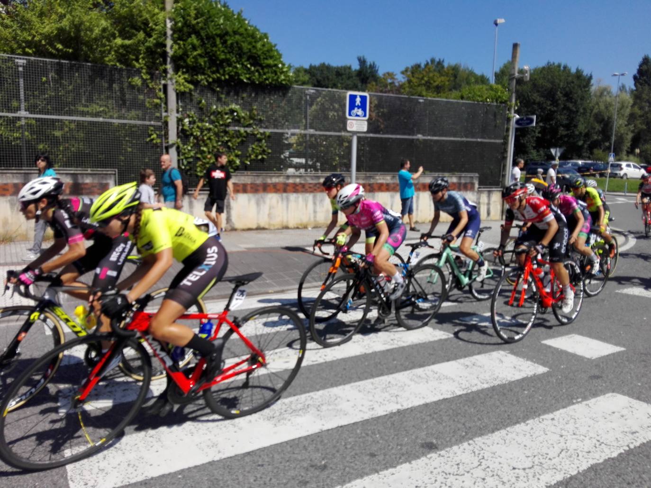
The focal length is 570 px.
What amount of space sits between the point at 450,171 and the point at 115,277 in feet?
48.5

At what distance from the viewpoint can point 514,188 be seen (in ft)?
22.9

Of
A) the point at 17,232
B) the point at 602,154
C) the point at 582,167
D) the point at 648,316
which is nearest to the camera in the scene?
the point at 648,316

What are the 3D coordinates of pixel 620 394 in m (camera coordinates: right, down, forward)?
(2.58, 1.32, 5.03)

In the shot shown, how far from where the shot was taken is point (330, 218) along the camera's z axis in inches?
611

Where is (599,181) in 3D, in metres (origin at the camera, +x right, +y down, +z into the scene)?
(21.84, -4.98, 45.78)

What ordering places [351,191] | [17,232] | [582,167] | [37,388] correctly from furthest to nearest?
1. [582,167]
2. [17,232]
3. [351,191]
4. [37,388]

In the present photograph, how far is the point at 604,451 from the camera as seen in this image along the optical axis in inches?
158

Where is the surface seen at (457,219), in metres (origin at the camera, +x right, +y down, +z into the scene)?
(1.84, -0.34, 8.01)

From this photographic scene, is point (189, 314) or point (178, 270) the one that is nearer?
point (189, 314)

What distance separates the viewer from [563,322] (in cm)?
719

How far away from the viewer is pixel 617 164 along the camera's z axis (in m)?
52.6

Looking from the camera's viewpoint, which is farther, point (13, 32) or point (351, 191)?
point (13, 32)

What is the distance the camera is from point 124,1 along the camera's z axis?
45.0 ft

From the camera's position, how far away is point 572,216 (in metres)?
8.05

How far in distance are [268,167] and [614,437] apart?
1155cm

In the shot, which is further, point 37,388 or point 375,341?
point 375,341

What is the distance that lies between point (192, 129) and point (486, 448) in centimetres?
1118

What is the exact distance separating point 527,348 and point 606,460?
7.98ft

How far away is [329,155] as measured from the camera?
15547 millimetres

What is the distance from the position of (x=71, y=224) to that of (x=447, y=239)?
458 cm

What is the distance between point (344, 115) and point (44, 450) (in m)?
13.1

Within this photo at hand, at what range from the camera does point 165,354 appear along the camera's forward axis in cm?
409
